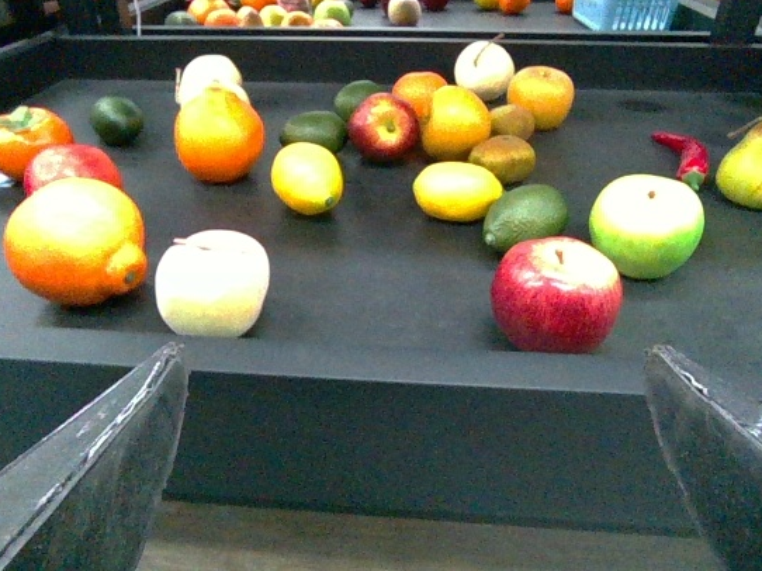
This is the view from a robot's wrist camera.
Measured along the approach axis, the fingertips are short of the lemon by 40.0cm.
Measured at the fingertips, my distance to the green avocado is 40.0cm.
